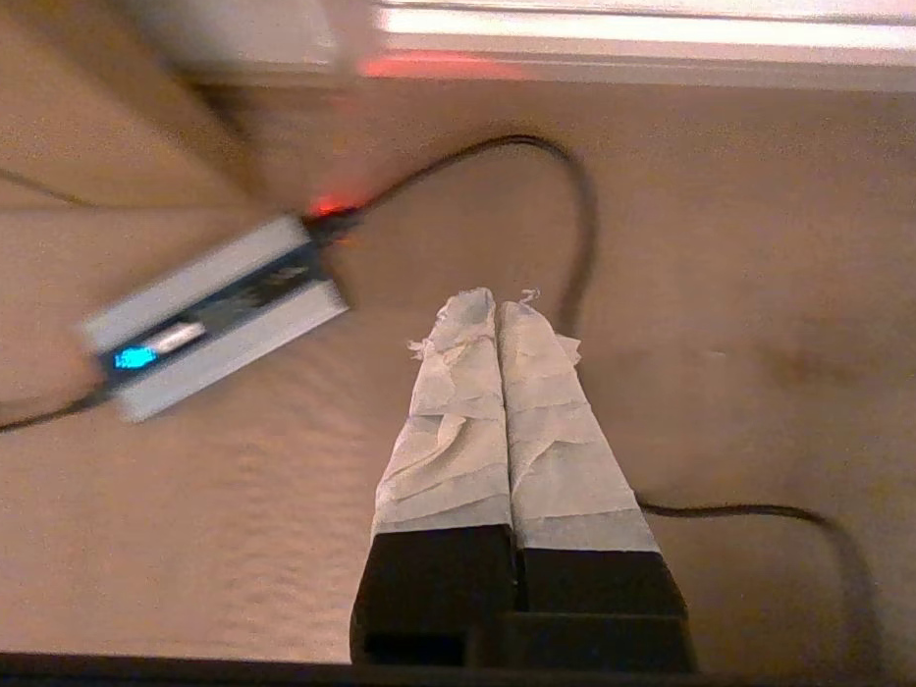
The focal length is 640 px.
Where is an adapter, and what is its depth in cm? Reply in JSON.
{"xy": [250, 297], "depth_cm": 55.4}
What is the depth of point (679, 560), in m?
0.614
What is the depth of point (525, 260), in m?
0.603
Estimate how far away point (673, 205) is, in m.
0.604
